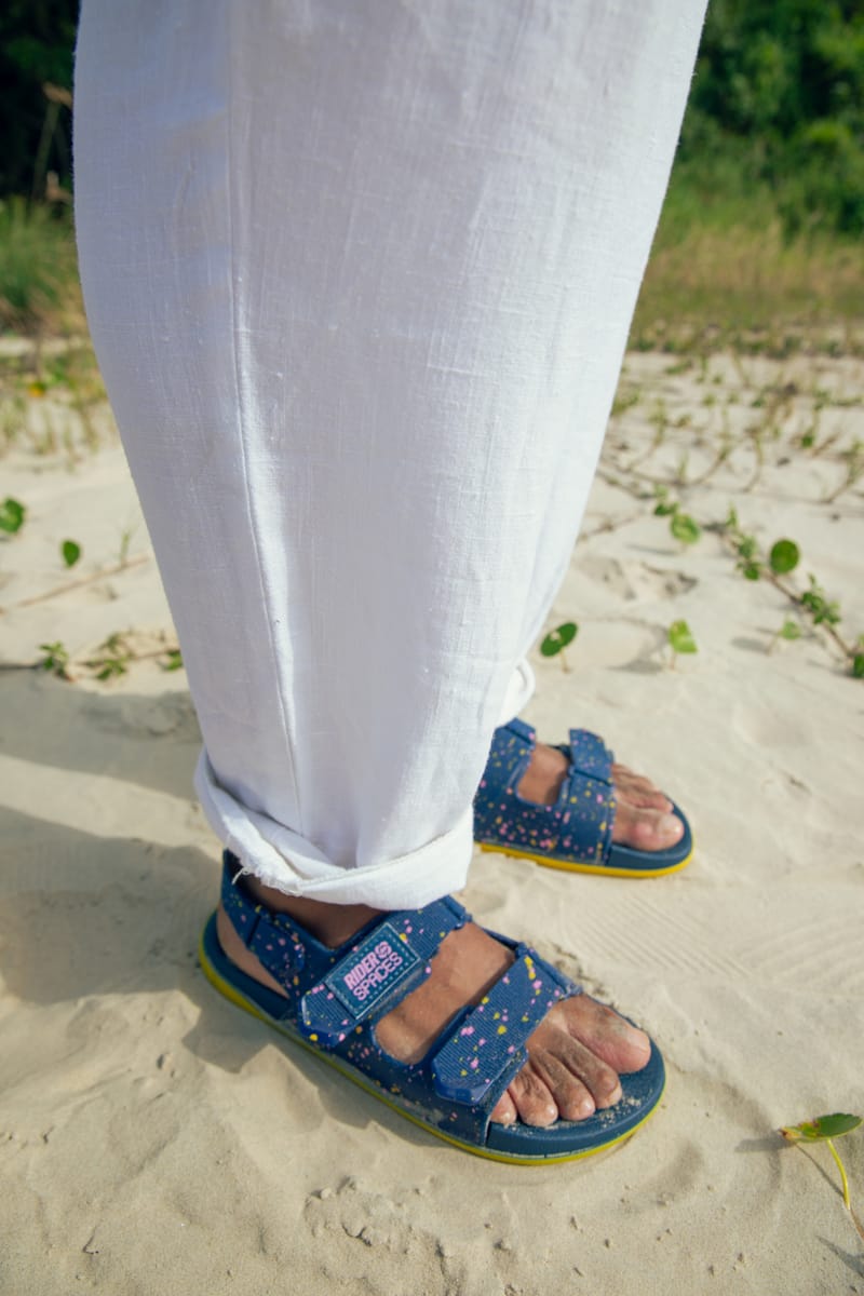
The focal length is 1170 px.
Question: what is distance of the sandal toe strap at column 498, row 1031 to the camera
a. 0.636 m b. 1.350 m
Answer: a.

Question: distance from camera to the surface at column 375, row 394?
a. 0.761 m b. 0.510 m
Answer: b.

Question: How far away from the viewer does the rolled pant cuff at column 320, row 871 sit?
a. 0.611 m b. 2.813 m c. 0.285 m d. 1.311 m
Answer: a.

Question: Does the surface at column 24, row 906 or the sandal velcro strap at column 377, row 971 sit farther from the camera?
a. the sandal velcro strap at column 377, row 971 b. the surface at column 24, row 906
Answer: b.

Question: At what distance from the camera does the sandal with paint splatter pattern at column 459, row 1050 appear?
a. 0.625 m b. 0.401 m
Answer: a.

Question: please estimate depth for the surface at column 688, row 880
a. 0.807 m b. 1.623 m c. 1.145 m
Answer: a.

